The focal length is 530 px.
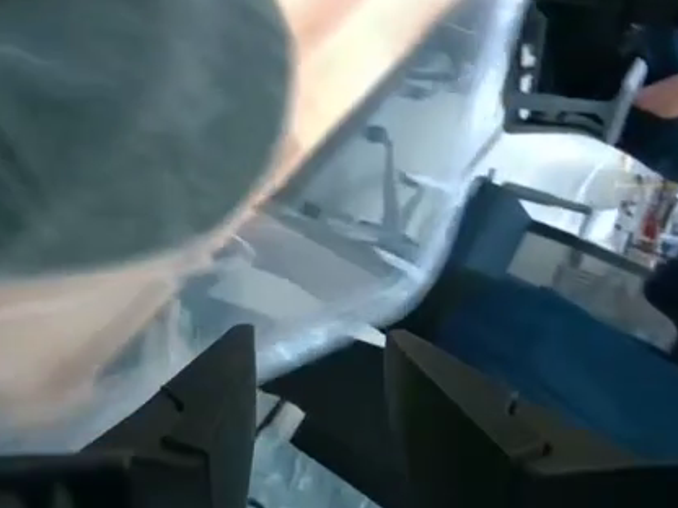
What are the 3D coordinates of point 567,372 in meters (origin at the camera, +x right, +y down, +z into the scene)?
(0.260, 0.136, 0.633)

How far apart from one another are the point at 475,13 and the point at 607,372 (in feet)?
1.415

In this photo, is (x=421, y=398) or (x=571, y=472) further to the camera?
(x=421, y=398)

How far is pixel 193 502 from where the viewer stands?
54mm

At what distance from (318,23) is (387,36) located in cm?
7.3

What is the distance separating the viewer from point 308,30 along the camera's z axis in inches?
12.51

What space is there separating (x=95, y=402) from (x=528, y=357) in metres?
0.510

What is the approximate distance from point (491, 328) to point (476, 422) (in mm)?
636

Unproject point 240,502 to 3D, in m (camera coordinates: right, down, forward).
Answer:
(-0.016, 0.041, 0.085)

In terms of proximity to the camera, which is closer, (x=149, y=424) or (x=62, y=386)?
(x=149, y=424)

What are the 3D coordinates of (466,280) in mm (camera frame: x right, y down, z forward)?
(174, 37, 752)

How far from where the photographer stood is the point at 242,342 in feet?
0.308

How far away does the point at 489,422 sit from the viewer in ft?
0.229

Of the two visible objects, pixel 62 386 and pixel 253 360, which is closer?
pixel 253 360

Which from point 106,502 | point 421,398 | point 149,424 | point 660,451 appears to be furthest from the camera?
point 660,451

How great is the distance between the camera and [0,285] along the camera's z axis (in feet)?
0.745

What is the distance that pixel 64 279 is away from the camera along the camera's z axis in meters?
0.251

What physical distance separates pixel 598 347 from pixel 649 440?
0.378ft

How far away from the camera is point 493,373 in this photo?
2.096 feet

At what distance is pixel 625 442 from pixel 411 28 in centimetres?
46.9

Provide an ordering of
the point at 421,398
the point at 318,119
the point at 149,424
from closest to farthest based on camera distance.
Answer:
the point at 149,424, the point at 421,398, the point at 318,119

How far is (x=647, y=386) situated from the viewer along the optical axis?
0.617m

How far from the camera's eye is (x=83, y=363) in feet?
0.907
